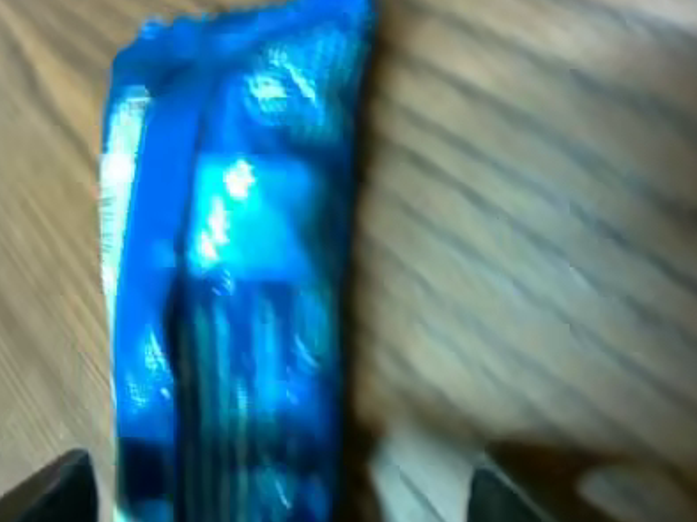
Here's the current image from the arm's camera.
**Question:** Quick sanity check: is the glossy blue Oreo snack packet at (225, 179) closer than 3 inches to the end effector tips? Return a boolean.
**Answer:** true

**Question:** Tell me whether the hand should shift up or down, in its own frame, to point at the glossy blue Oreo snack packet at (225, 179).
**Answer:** up

